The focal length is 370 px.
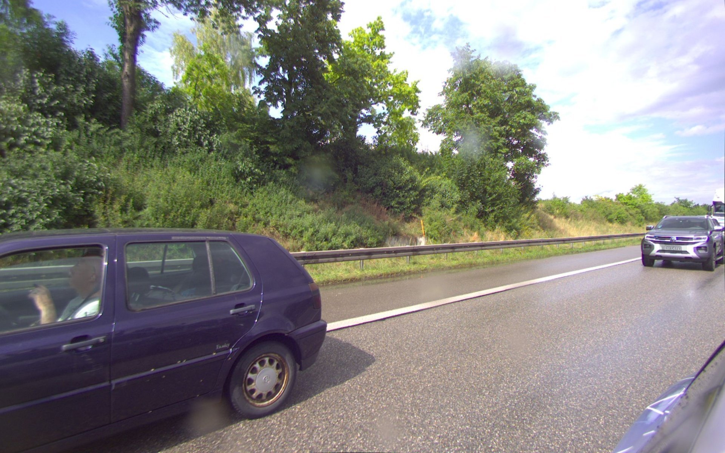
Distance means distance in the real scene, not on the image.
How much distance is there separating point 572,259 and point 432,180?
27.2 feet

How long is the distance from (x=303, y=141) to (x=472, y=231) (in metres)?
10.3

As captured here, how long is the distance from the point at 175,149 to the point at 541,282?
12.2 m

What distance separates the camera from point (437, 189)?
68.2ft

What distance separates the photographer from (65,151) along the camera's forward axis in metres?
9.63

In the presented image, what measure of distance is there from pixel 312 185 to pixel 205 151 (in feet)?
15.6

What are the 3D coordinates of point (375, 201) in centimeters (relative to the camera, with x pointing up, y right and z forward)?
(98, 88, 1816)

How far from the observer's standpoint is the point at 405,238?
1680cm

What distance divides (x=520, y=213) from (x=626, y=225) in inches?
1543

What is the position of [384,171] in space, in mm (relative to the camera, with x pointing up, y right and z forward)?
(2397, 1349, 18411)

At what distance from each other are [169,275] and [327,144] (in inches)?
591

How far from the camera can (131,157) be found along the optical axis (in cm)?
1188

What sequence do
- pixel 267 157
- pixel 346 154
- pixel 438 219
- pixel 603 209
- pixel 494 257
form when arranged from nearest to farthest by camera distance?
pixel 494 257 → pixel 267 157 → pixel 438 219 → pixel 346 154 → pixel 603 209

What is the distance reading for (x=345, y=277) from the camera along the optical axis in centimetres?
943

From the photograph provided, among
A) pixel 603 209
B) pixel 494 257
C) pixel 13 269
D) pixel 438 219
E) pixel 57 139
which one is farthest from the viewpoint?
pixel 603 209

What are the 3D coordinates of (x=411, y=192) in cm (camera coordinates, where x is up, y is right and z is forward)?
(142, 266, 1855)

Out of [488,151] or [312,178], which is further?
[488,151]

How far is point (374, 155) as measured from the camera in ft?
67.2

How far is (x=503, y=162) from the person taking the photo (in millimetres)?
23500

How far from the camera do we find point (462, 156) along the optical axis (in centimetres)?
2187

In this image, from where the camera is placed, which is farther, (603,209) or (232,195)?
(603,209)

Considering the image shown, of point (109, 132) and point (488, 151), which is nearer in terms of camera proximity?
point (109, 132)

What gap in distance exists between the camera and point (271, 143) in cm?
1607
